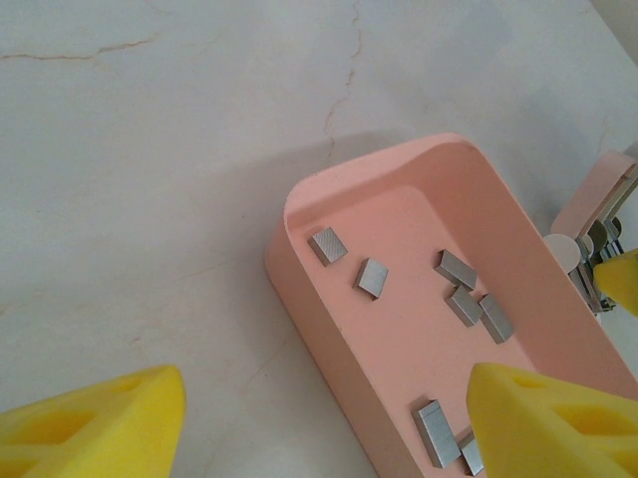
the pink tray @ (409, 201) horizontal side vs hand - Right.
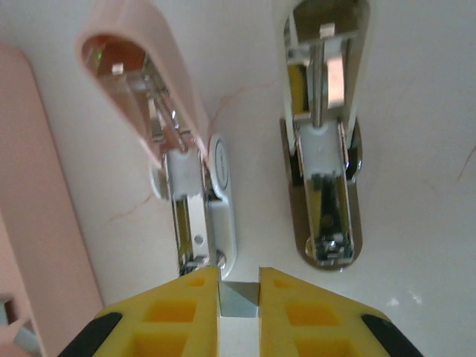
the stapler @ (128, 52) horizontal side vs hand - Left.
